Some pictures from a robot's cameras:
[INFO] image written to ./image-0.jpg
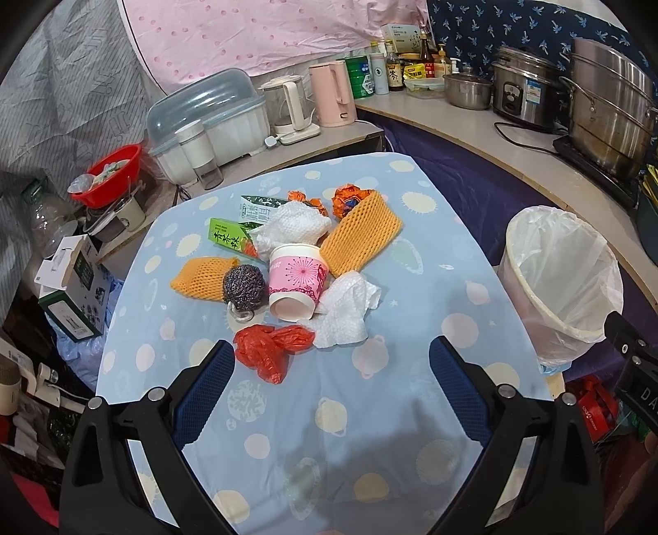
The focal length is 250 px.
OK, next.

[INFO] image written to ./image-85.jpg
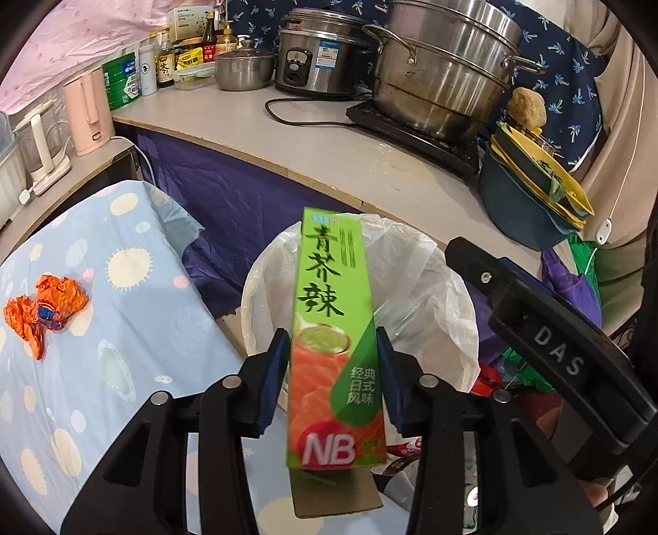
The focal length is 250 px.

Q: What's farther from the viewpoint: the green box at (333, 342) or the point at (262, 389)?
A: the green box at (333, 342)
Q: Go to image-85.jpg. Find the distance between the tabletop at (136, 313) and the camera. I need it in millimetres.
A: 206 millimeters
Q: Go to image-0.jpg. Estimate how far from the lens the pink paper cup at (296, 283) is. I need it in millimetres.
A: 289 millimeters
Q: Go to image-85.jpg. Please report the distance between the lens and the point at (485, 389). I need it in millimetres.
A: 602 millimeters
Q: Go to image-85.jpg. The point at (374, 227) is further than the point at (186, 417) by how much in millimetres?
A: 247 millimeters
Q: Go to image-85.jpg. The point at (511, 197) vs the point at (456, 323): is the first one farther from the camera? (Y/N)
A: Y
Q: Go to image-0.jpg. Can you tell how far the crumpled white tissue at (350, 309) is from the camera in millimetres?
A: 269 millimeters
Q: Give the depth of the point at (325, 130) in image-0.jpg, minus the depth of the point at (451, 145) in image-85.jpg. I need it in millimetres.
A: 374 millimeters
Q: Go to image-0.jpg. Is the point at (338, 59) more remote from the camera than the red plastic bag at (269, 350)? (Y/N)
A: Y
